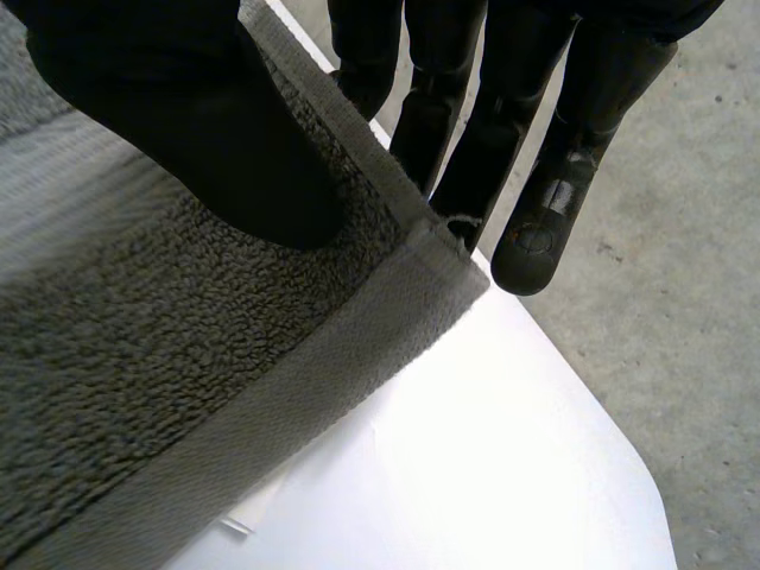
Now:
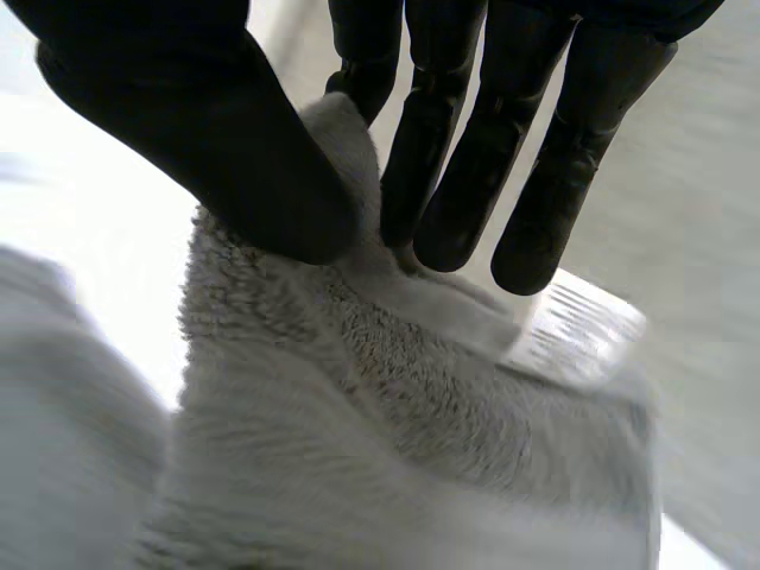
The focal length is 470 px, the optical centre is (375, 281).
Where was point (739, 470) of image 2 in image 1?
[582, 230]
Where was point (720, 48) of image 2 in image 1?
out of view
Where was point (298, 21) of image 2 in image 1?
out of view
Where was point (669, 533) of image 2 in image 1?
hidden
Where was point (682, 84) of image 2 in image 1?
out of view
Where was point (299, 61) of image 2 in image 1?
out of view
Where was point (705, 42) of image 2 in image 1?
out of view
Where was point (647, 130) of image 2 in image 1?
out of view
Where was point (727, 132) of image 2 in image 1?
out of view
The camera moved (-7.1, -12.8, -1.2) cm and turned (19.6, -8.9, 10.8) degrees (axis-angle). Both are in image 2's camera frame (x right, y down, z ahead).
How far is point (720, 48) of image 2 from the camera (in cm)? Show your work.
In image 1: out of view, so can't triangulate
Depth by eye ≈ 47.3 cm
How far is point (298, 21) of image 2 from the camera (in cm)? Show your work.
In image 1: out of view, so can't triangulate
Depth by eye ≈ 76.9 cm
